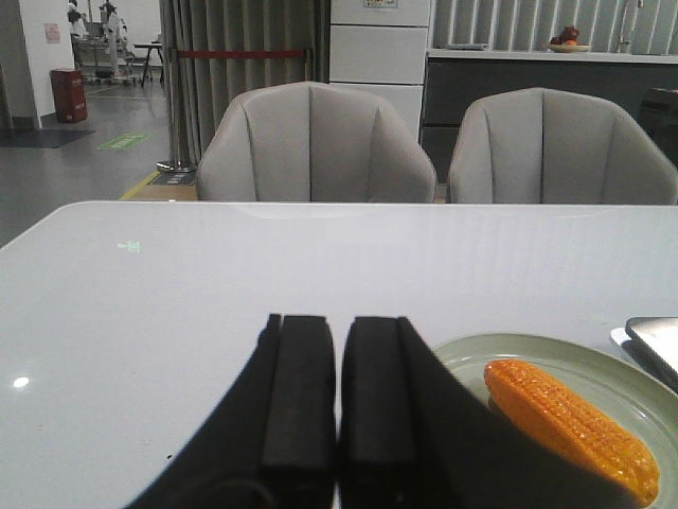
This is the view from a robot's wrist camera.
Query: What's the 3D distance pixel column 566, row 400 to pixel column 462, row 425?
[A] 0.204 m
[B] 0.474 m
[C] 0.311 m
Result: C
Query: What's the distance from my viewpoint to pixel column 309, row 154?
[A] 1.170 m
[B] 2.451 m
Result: A
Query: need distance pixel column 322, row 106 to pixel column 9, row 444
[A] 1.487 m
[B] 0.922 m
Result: B
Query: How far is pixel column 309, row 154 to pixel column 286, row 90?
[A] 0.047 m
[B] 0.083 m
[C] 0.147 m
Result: C
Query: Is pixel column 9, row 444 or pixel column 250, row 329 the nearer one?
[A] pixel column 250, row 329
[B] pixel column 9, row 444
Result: B
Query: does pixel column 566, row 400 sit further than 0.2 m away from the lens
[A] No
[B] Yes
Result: B
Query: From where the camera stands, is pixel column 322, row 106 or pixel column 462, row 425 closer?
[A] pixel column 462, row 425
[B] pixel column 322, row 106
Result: A
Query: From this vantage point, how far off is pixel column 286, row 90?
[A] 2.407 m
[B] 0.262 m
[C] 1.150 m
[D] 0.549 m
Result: C
